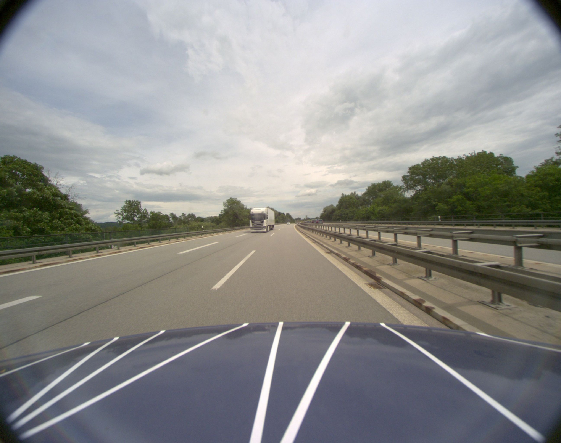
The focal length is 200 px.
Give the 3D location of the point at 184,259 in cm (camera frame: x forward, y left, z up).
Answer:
(920, 455, -167)

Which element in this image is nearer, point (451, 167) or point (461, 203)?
point (461, 203)

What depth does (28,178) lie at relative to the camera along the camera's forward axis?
1991cm

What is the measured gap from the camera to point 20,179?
17967 mm

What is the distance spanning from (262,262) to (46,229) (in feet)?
75.7

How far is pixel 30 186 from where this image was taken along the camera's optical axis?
18.4m

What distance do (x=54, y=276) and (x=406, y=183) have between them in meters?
62.7

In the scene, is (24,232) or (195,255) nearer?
(195,255)

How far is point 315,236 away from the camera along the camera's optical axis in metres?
18.7

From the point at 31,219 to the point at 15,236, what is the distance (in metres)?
2.49

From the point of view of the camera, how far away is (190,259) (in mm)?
9472

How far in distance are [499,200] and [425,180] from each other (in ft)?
79.6

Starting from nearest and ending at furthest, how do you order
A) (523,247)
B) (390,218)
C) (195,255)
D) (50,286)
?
1. (523,247)
2. (50,286)
3. (195,255)
4. (390,218)

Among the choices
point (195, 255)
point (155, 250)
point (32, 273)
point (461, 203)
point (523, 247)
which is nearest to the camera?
point (523, 247)

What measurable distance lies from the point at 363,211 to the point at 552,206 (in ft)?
170

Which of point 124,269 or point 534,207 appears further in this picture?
point 534,207

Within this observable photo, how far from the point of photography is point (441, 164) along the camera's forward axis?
156 ft

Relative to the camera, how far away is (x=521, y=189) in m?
26.6

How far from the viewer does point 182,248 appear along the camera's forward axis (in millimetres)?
13452

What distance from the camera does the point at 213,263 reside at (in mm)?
8186

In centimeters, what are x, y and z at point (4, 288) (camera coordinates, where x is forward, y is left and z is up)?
(542, 763, -178)

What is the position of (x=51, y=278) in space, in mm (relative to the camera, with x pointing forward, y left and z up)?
(6343, 7410, -1772)

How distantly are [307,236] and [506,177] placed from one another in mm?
35026
